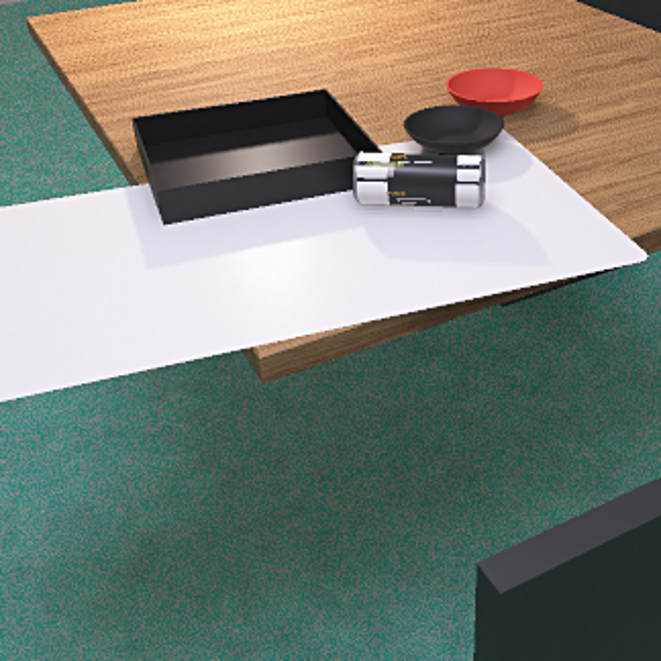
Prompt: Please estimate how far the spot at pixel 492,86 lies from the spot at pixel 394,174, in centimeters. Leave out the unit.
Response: 35.2

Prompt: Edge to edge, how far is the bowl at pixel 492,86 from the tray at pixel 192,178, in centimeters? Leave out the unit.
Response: 14.5

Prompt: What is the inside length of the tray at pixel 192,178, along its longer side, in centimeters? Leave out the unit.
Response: 23.3

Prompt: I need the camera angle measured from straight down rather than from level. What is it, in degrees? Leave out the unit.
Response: 55

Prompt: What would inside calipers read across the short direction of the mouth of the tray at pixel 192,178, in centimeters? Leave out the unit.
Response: 20.2

